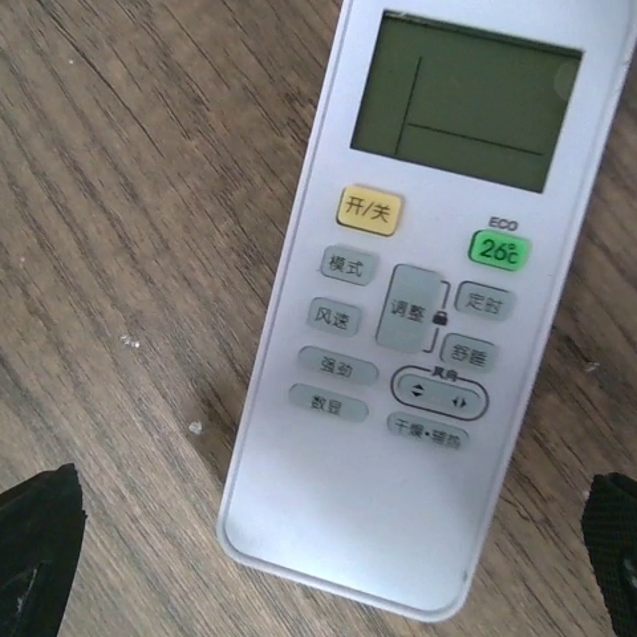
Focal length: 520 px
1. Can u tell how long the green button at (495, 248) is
approximately 0.011 m
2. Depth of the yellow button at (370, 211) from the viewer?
approximately 0.100 m
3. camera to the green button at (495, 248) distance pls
approximately 0.097 m
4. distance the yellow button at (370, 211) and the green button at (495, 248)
approximately 0.025 m
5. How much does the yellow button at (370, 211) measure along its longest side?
approximately 0.012 m
